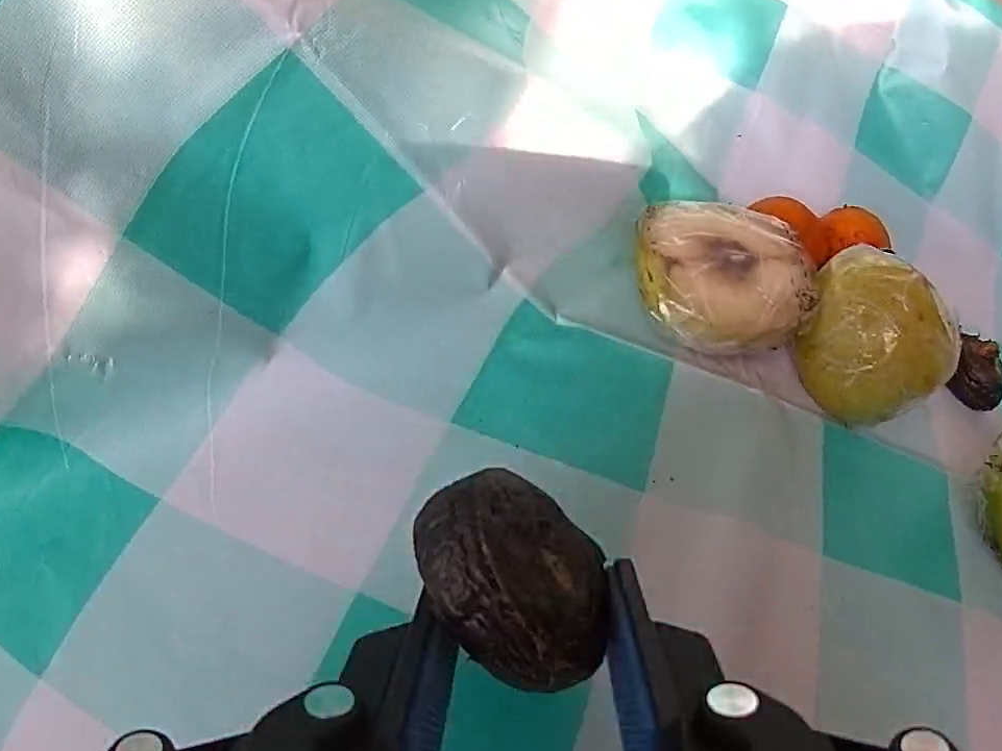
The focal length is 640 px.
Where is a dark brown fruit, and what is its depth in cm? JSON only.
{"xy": [517, 582], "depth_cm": 9.7}
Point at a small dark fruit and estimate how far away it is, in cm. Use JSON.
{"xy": [981, 380], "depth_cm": 24.7}
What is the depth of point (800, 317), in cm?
21.4
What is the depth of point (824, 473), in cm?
20.2
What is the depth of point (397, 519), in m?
0.158
